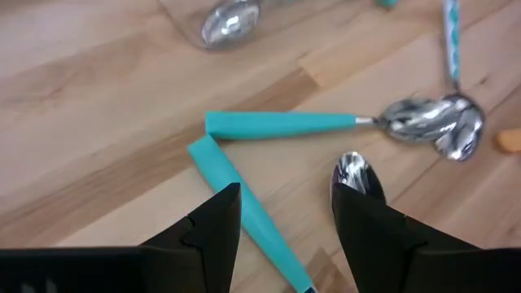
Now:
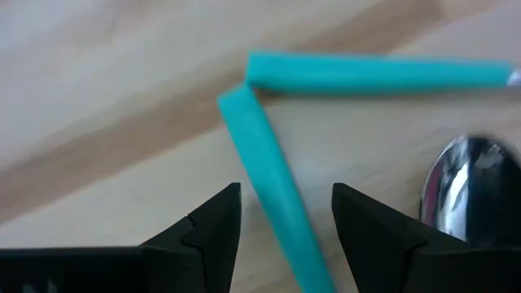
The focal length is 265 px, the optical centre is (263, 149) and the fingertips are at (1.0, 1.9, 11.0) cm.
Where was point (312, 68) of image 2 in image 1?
[251, 122]
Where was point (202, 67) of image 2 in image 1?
[163, 124]
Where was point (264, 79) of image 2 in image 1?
[221, 131]
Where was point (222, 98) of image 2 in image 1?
[191, 145]
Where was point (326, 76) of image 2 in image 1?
[261, 127]
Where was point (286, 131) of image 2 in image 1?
[240, 166]
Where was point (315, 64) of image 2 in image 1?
[253, 119]
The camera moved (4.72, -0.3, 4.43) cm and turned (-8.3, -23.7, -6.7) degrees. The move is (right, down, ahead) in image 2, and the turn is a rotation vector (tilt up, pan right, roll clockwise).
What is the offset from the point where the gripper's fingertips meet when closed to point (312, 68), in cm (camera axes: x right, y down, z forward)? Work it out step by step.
In image 1: (251, 122)
Lens distortion: small
Without the rotation = (251, 122) rotated by (8.3, 23.7, 6.7) degrees = (373, 84)
Shift in x = 373 − 312 = 61 px
Pixels from centre = 373 − 263 = 110 px
Depth = (focal length × move right − pixels from centre × move ahead) / shift = (265 × 4.72 − 110 × 4.43) / 61 = (1250.8 − 487.3) / 61 = 763.5 / 61 = 12.5 cm
Right of the camera = (x − centre x) × depth / focal length = (312 − 263) × 12.5 / 265 = 2.3 cm
Down from the camera = (y − centre y) × depth / focal length = (68 − 149) × 12.5 / 265 = -3.8 cm
From the fingertips = (right, down, depth) − fingertips = (2.3, -3.8, 12.5) − (1.0, 1.9, 11.0) = (1.3, -5.7, 1.5) cm
Between the fingers? no
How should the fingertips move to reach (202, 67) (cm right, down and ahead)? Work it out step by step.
In image 1: (163, 124)
Lens distortion: small
Without the rotation = (163, 124) rotated by (8.3, 23.7, 6.7) degrees = (282, 82)
Shift in x = 282 − 202 = 80 px
Pixels from centre = 282 − 263 = 19 px
Depth = (focal length × move right − pixels from centre × move ahead) / shift = (265 × 4.72 − 19 × 4.43) / 80 = (1250.8 − 84.17) / 80 = 1166.63 / 80 = 14.6 cm
Right of the camera = (x − centre x) × depth / focal length = (202 − 263) × 14.6 / 265 = -3.4 cm
Down from the camera = (y − centre y) × depth / focal length = (67 − 149) × 14.6 / 265 = -4.5 cm
From the fingertips = (right, down, depth) − fingertips = (-3.4, -4.5, 14.6) − (1.0, 1.9, 11.0) = (-4.4, -6.4, 3.6) cm
Between the fingers? no
